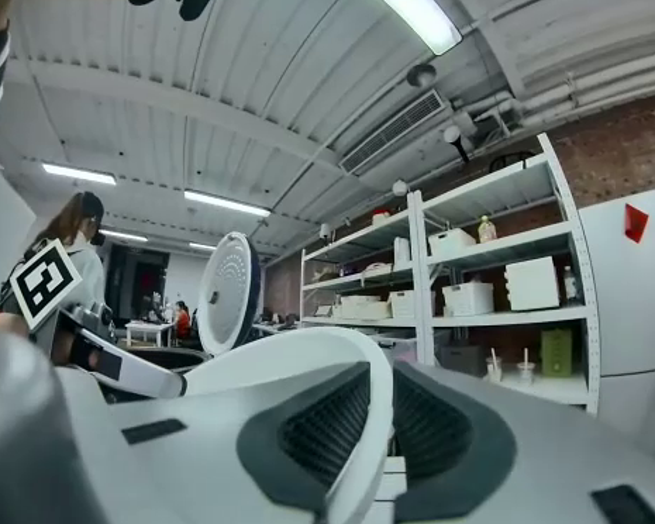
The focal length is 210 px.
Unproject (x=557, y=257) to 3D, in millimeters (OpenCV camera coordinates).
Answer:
(1539, -32, 921)

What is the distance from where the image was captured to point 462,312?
3.706 feet

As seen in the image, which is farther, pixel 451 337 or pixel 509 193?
pixel 451 337

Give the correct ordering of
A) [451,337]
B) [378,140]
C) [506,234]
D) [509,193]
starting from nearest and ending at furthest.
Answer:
1. [509,193]
2. [506,234]
3. [451,337]
4. [378,140]

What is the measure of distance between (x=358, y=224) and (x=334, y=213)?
0.858m

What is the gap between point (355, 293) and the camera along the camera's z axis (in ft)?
9.114

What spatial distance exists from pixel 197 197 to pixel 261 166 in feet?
2.968

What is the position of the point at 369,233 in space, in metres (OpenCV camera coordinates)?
(0.383, -0.268, 1.925)

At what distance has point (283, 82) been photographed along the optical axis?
1.480 metres

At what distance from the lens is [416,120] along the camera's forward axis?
1.425m

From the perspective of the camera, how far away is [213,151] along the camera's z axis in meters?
2.334

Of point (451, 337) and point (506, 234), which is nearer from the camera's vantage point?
point (506, 234)

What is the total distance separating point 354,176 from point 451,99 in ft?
4.252

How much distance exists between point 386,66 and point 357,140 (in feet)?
2.844

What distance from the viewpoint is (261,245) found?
562.8 cm

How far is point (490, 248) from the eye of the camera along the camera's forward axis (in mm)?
931

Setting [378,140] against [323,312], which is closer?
[378,140]

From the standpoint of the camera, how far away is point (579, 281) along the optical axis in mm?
588

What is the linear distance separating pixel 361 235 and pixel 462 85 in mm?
1631

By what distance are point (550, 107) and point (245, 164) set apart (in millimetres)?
3150

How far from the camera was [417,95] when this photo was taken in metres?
1.421

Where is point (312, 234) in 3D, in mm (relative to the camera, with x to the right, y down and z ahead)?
(-324, -559, 4422)

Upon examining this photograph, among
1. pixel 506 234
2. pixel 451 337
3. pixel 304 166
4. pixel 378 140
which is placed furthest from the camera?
pixel 304 166
